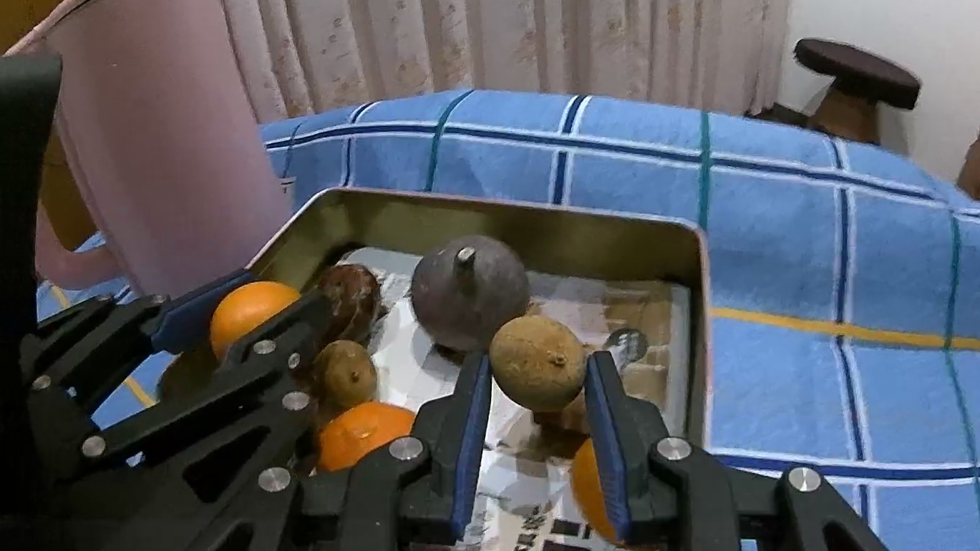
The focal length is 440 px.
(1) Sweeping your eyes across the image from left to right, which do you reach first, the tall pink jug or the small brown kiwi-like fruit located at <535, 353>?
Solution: the tall pink jug
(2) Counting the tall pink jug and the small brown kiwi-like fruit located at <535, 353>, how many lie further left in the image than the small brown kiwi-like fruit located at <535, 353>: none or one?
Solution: one
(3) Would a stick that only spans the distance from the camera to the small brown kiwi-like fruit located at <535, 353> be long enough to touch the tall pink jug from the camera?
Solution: no
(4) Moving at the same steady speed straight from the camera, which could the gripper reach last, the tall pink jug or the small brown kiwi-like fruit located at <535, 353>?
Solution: the tall pink jug
